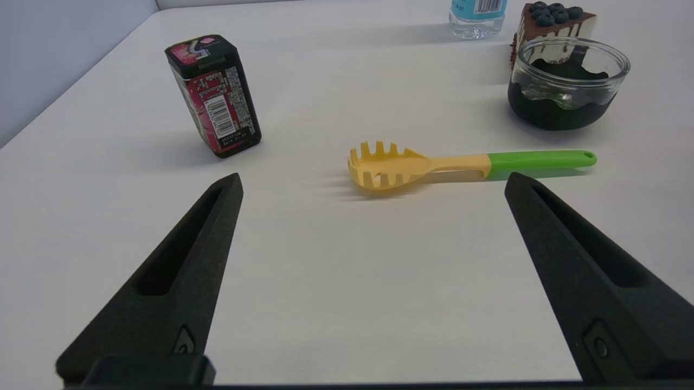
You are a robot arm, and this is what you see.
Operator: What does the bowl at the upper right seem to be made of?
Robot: Clear glass, with a dark coating or contents
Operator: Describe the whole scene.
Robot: Several items sit on a white table, seen between two dark gripper fingers. A yellow pasta spoon with a green handle lies in the middle, and a dark box with pink and red printing and a barcode stands to the left. At the upper right are part of a clear bottle with a blue label, a slice of cake topped with dark berries, and a clear bowl with a dark lower part.
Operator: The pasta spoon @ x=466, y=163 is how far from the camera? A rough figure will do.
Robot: 11 inches
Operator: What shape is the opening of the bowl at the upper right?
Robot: Round
